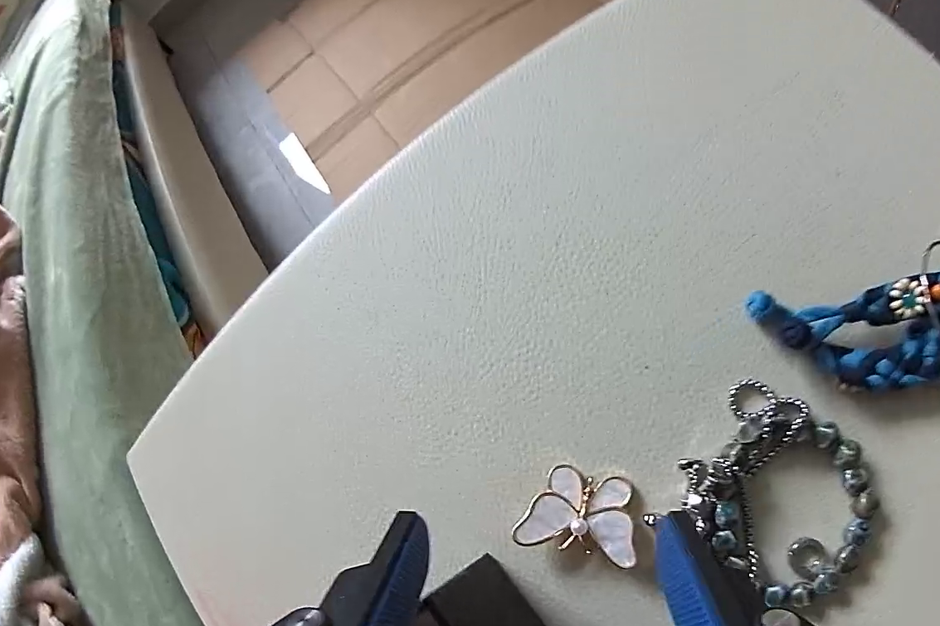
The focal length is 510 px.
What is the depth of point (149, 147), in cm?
47.7
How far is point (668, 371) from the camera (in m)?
0.17
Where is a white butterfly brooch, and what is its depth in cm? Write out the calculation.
Pixel: (578, 507)
Edges: (531, 502), (633, 524)
Size in the image = sqrt((633 - 531)^2 + (524 - 502)^2) = 104 px
Actual size ≈ 3.5 cm
Depth = focal length * actual size / size in the image = 510 * 3.5 / 104 = 17.2 cm
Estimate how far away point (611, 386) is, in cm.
16.8
